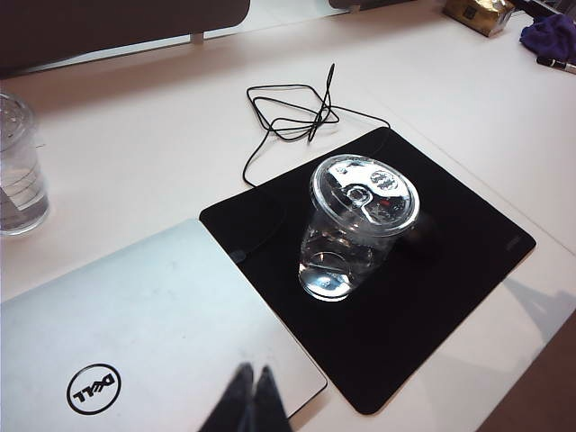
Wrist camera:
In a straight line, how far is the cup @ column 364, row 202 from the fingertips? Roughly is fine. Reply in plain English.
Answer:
Around 10 inches to the cup @ column 364, row 202.
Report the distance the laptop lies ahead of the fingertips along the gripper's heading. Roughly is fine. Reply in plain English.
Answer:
Roughly 8 inches ahead of the tips.
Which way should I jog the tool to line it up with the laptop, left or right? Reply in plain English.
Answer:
Pretty sure it's left.
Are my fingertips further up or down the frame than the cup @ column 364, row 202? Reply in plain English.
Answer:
The fingertips are further down in the frame.
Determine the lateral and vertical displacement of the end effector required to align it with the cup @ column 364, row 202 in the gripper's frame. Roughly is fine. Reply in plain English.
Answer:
Go 3 inches to the right and 3 inches down.
